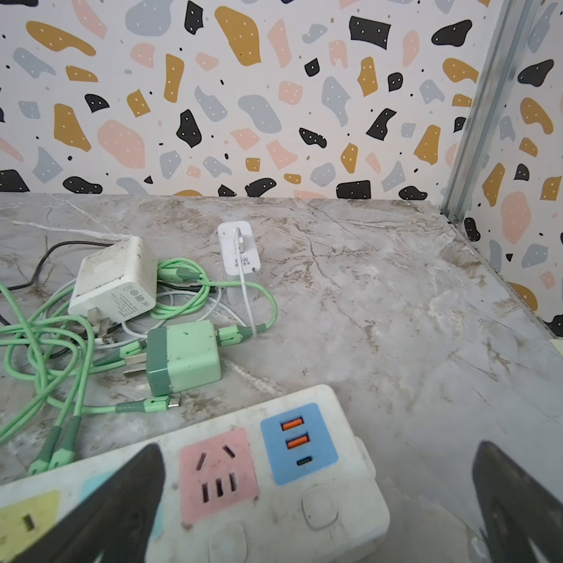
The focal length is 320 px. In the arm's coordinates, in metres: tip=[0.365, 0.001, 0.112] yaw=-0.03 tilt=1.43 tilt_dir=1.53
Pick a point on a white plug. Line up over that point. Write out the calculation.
White plug: at (228, 227)
Going straight down, the gripper lands at: (310, 544)
Offset right in the picture: about -0.079 m
Offset up in the picture: about 0.195 m
Picture right, in the arm's axes = (cos(yaw), sin(yaw)) = (cos(-0.03), sin(-0.03)) = (1.000, -0.030)
Picture up, in the arm's axes = (-sin(yaw), cos(yaw)) = (0.030, 1.000)
Move = offset right * picture right + offset up * picture up = -0.079 * (1.000, -0.030) + 0.195 * (0.030, 1.000) = (-0.073, 0.197) m
Goal = tip + move = (0.365, 0.001) + (-0.073, 0.197) = (0.292, 0.198) m
Distance to move = sqrt((-0.073)^2 + 0.197^2) = 0.210 m
Lined up to begin with (within 0.02 m)? 0.210 >= 0.02, so no
